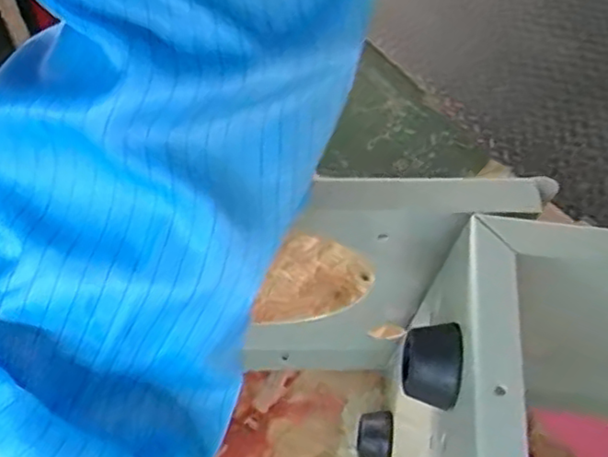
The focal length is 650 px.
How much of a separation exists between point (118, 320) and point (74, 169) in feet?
0.13

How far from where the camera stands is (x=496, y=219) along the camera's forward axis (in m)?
0.24

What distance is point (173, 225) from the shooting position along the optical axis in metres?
0.16

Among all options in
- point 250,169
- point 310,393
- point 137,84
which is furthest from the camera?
point 310,393

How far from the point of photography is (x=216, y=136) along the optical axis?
0.16 meters

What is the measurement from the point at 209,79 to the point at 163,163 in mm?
23

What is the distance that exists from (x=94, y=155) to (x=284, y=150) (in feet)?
0.16

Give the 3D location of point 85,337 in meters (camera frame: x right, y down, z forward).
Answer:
(-0.056, 0.028, 0.162)

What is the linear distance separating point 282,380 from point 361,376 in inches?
1.97

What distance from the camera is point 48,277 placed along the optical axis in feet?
0.51

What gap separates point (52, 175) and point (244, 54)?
0.06m

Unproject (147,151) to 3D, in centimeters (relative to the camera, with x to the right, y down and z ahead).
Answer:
(-3.7, -1.8, 14.9)

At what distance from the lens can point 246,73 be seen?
15.6 centimetres

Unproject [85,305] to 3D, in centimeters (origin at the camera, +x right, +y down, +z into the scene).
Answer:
(-5.5, 1.9, 15.8)

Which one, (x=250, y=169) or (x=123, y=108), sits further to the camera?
(x=250, y=169)

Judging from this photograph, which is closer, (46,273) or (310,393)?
(46,273)

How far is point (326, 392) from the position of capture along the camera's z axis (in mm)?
408

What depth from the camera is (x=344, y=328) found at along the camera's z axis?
1.362 feet

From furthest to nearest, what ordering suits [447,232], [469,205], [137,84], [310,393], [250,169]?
[310,393] → [447,232] → [469,205] → [250,169] → [137,84]

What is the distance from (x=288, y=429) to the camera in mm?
395

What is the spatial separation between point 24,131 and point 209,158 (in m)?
0.04

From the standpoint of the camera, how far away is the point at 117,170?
15.0 cm

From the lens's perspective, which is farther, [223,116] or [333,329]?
[333,329]
